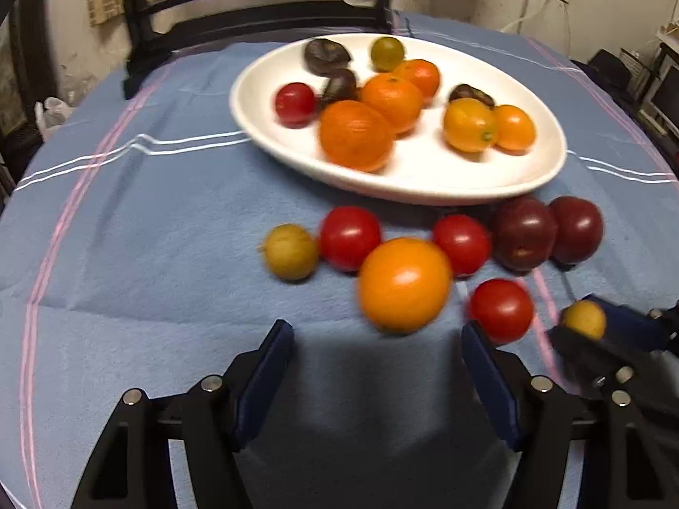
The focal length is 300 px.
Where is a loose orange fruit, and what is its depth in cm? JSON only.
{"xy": [405, 284], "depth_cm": 10.7}
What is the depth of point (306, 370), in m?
0.113
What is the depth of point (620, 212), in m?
0.197
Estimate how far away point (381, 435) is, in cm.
10.2
